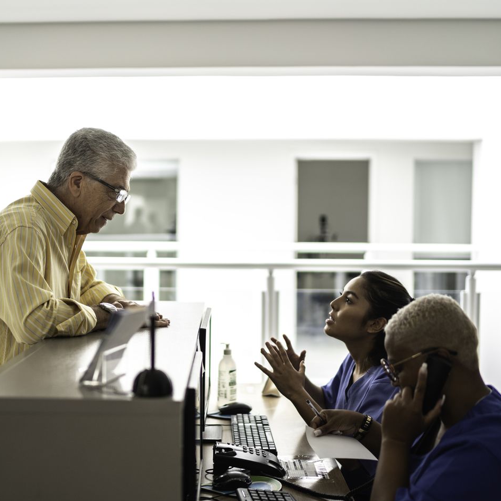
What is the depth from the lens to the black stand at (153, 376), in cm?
93.3
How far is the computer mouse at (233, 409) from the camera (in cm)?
217.8
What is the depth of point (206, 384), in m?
1.61
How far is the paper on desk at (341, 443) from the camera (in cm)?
158.7
